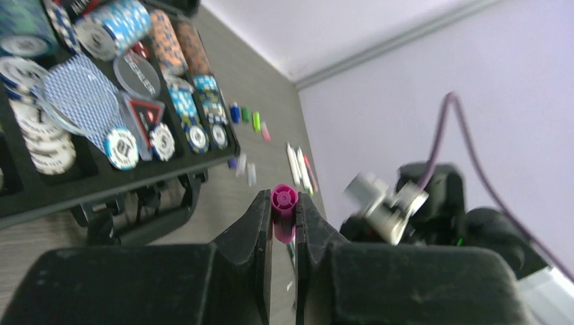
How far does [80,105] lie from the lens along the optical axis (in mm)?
234

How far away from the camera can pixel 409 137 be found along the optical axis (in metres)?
0.792

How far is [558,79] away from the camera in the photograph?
0.664m

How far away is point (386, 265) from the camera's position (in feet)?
0.109

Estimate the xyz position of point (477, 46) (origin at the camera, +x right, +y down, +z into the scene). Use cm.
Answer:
(49.4, -30.5, 74.9)

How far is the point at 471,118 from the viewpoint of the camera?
73.2 cm

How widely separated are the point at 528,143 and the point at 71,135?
2.813ft

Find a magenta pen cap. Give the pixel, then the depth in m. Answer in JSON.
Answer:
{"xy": [283, 211], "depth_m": 0.123}

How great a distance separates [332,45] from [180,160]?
0.649 metres

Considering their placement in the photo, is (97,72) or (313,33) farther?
(313,33)

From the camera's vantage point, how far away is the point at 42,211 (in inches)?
7.79

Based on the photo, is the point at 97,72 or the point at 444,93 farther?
the point at 444,93

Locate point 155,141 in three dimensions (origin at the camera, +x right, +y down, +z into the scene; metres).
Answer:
(-0.136, -0.024, 0.302)

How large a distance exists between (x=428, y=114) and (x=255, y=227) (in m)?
0.803

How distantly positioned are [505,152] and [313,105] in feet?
1.721

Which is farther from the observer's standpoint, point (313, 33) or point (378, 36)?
point (378, 36)

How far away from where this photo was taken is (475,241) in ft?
1.047

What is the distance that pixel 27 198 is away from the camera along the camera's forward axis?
192 millimetres
